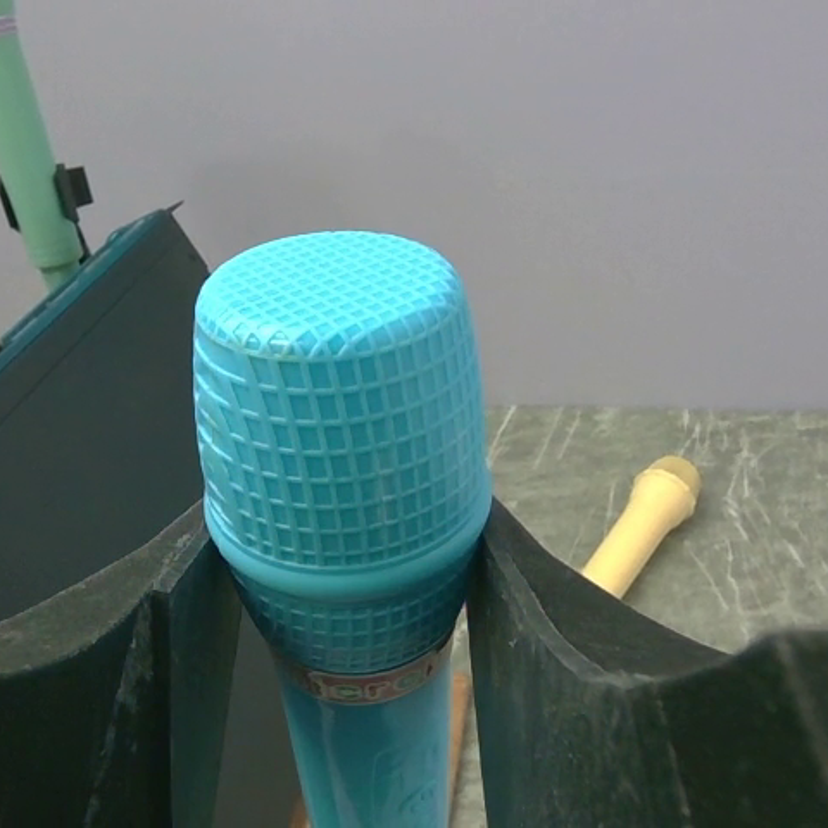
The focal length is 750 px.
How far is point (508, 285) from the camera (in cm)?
66.3
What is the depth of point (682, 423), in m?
0.695
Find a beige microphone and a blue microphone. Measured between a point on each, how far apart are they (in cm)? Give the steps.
Beige microphone: pixel (640, 520), depth ~ 56.3 cm
Blue microphone: pixel (344, 432), depth ~ 9.1 cm
Gap in the image plane ~ 21.4 cm
Depth gap = 56.3 - 9.1 = 47.2 cm
Distance = sqrt(gap in the image plane**2 + depth gap**2) = sqrt(21.4**2 + 47.2**2) = 51.8 cm
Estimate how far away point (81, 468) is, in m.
0.358
